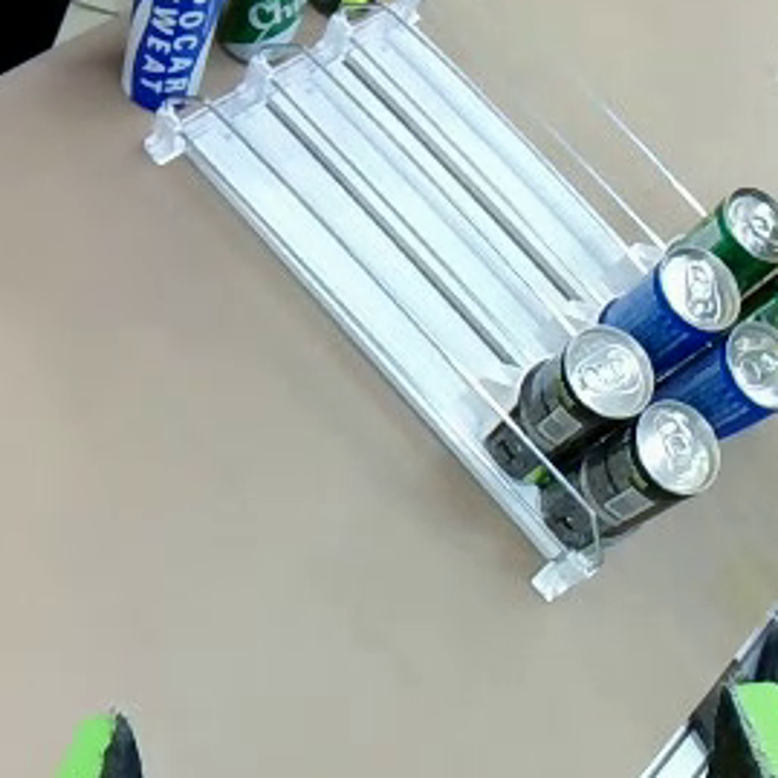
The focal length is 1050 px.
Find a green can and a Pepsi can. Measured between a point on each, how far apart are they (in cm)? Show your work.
Green can: pixel (744, 232), depth ≈ 57.4 cm
Pepsi can: pixel (686, 302), depth ≈ 54.3 cm
Difference across the image ≈ 6.7 cm
Depth difference = 57.4 - 54.3 = 3.1 cm
Straight-line distance = √(difference across the image² + depth difference²) = √(6.7² + 3.1²) = 7.4 cm
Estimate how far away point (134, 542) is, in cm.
55.8
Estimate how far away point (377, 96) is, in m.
0.703
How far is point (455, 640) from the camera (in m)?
0.592
